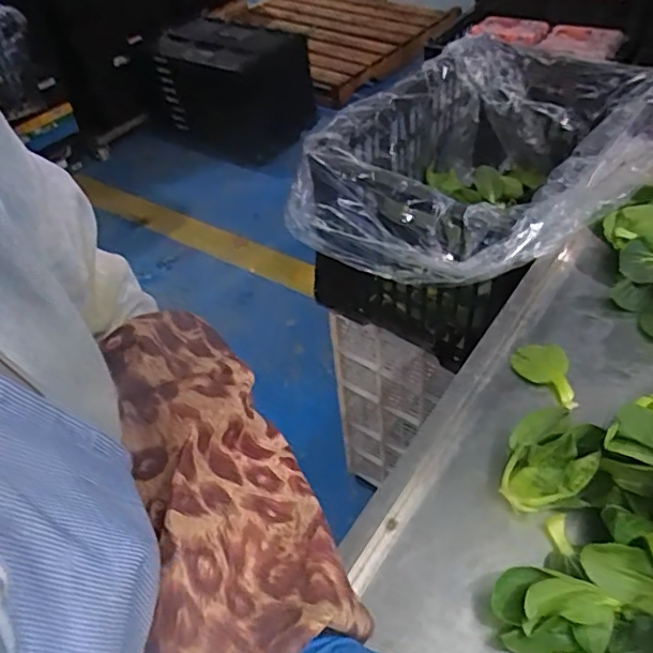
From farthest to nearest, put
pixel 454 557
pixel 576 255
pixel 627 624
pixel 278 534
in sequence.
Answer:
1. pixel 576 255
2. pixel 454 557
3. pixel 627 624
4. pixel 278 534

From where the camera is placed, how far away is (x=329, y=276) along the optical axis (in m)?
0.986

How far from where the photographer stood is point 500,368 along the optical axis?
0.584 m

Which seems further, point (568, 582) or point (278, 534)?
point (568, 582)

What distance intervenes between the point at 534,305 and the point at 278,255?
4.916 feet

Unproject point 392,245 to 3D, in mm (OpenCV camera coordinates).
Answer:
(79, -97, 732)

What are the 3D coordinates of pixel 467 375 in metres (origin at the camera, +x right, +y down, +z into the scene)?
(0.128, 0.044, 0.555)

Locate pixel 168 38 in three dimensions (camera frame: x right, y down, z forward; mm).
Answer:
(-569, -1041, 2207)

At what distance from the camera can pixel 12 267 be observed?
0.697 feet

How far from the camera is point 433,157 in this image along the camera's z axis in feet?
3.479

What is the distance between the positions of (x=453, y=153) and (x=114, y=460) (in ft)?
3.390

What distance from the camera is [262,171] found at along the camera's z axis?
236.7 cm

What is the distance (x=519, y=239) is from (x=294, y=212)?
0.346 m

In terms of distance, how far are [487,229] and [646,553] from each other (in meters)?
0.385

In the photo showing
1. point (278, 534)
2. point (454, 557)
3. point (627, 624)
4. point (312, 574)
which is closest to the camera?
point (312, 574)

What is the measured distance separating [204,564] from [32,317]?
131 mm

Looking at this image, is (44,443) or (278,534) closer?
(44,443)

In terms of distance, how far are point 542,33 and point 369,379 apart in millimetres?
1079

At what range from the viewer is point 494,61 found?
1001mm

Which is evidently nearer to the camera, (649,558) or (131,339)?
(131,339)

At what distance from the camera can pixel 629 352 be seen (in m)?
0.580

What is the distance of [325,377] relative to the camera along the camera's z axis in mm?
1778

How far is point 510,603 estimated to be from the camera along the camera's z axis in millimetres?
410
